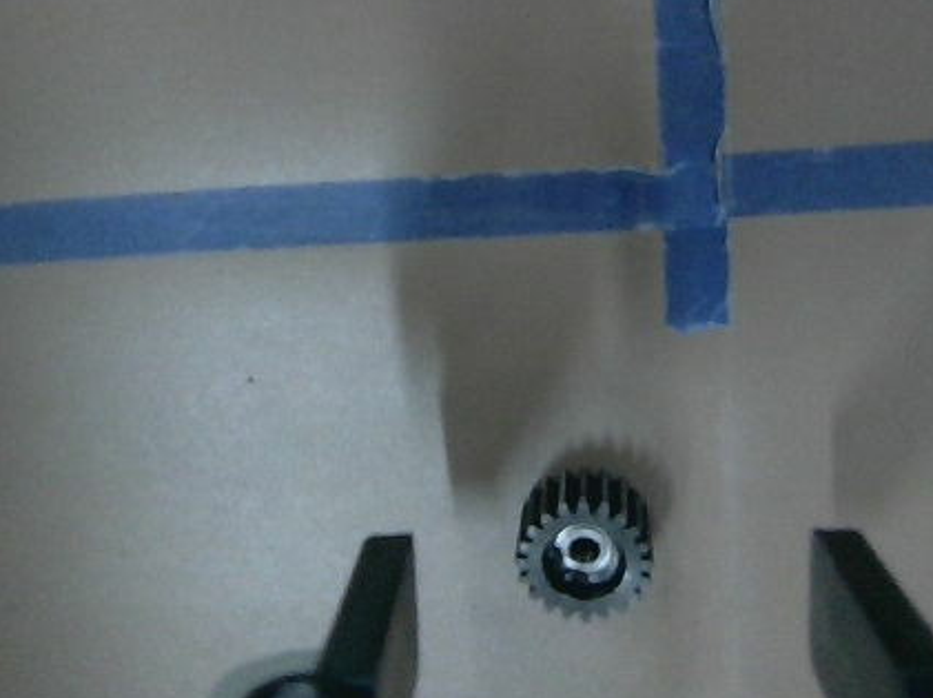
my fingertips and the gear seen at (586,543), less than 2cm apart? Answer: yes
